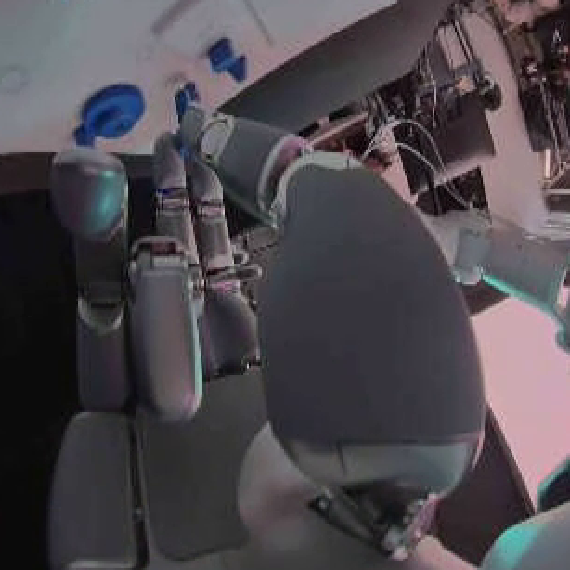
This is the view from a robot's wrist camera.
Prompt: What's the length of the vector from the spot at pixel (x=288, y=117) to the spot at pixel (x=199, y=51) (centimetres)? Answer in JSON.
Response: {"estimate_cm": 35.5}

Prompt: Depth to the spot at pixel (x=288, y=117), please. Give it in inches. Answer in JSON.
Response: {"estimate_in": 19.2}

